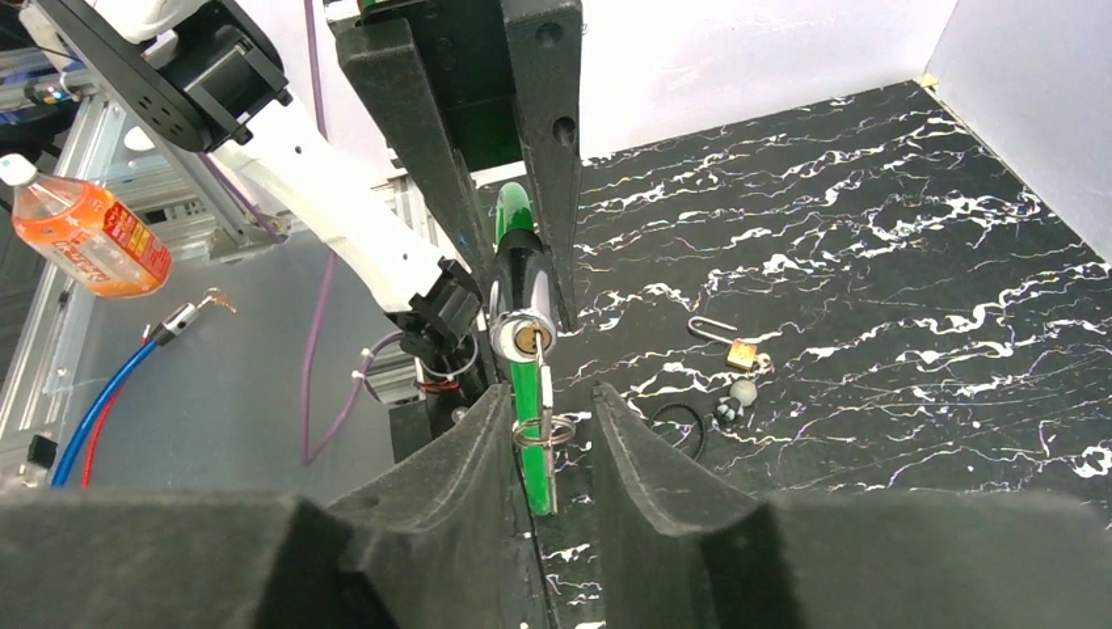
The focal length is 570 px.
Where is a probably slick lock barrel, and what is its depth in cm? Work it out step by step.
Location: (522, 267)
Edge pixels: (491, 296), (551, 296)
Span in the image = 551 - 491 = 60 px
True span ≈ 2.0 cm
Distance from the camera = focal length × true span / span in the image = 570 × 2.0 / 60 = 19.0 cm
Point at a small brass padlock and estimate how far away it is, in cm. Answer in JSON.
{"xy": [742, 359], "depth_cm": 60.8}
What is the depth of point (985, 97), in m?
0.77
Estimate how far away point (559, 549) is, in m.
0.53
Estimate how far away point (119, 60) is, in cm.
35.6
